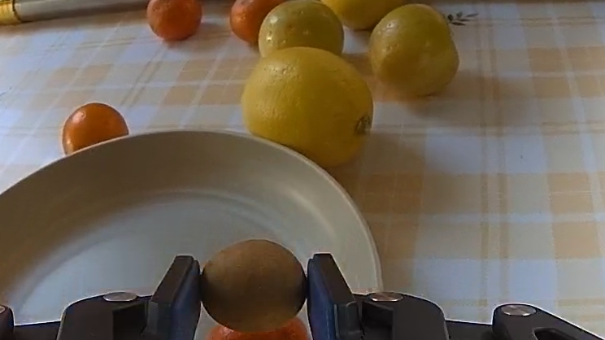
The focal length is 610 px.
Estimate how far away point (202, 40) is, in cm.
41.0
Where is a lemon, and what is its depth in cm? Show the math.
Location: (306, 100)
Opposite edges: (288, 147), (331, 54)
Size in pixels = √((331 − 288)² + (147 − 54)²) = 102 px
Actual size ≈ 4.4 cm
Depth = focal length × actual size ÷ size in pixels = 610 × 4.4 ÷ 102 = 26.3 cm
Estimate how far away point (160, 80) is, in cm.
38.0
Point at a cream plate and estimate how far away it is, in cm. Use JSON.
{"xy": [98, 221], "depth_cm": 27.9}
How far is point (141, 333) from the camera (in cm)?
9.7
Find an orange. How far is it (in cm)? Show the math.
Location: (170, 12)
Opposite edges: (147, 18), (201, 10)
Size in pixels = √((201 − 147)² + (18 − 10)²) = 55 px
Actual size ≈ 3.7 cm
Depth = focal length × actual size ÷ size in pixels = 610 × 3.7 ÷ 55 = 41.0 cm
